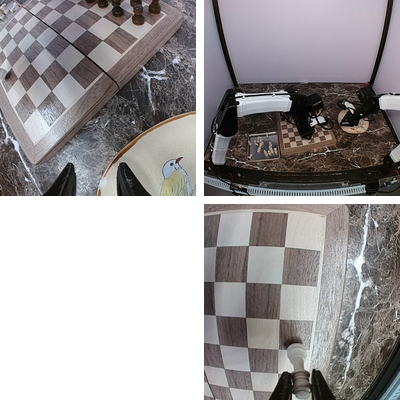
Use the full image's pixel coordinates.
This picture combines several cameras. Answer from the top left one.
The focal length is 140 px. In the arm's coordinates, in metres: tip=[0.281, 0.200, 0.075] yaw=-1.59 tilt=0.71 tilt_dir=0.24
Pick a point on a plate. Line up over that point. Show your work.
Plate: at (190, 139)
Going straight down, the gripper lands at: (108, 154)
Error right in the picture ≈ 0.094 m
Error up in the picture ≈ 0.014 m
Picture right, in the arm's axes = (cos(yaw), sin(yaw)) = (cos(-1.59), sin(-1.59)) = (-0.019, -1.000)
Picture up, in the arm's axes = (-sin(yaw), cos(yaw)) = (1.000, -0.019)
Move = error right · picture right + error up · picture up = 0.094 · (-0.019, -1.000) + 0.014 · (1.000, -0.019) = (0.012, -0.094) m
Target = tip + move = (0.281, 0.200) + (0.012, -0.094) = (0.293, 0.106) m
Distance to move = √(0.012² + (-0.094)²) = 0.095 m
Lined up already (within 0.02 m)? 0.095 ≥ 0.02, so no
